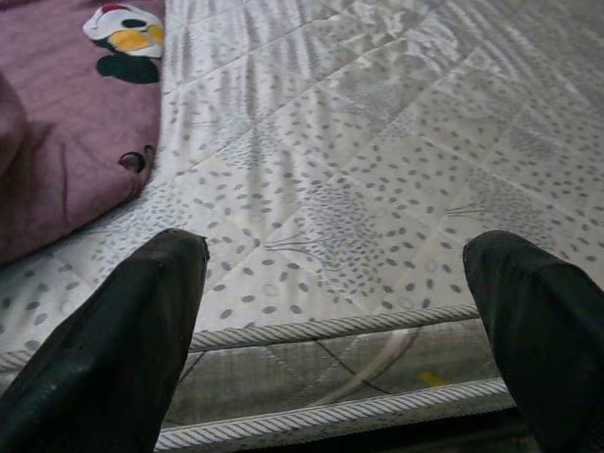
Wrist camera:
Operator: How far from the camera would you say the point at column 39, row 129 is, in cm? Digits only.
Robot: 30.1
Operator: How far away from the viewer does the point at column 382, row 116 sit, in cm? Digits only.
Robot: 41.6
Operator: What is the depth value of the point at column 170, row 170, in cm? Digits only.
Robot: 33.3
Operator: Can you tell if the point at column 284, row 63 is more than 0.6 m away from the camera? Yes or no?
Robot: No.
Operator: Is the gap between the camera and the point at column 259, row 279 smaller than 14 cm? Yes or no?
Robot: No.
